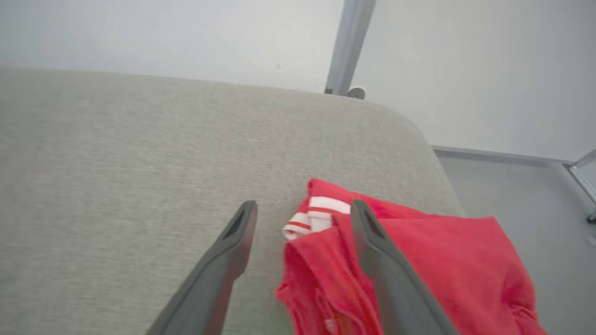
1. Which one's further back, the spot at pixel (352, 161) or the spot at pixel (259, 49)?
spot at pixel (259, 49)
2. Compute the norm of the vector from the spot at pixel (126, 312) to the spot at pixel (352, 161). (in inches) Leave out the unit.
9.6
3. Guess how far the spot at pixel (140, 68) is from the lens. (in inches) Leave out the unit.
17.3
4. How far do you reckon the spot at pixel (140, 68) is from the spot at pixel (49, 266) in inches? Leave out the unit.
16.2
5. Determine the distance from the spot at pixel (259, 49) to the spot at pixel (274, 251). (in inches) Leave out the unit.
15.5
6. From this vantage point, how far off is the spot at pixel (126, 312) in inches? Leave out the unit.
5.7
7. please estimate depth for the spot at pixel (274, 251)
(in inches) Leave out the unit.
7.3
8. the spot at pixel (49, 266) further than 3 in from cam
yes
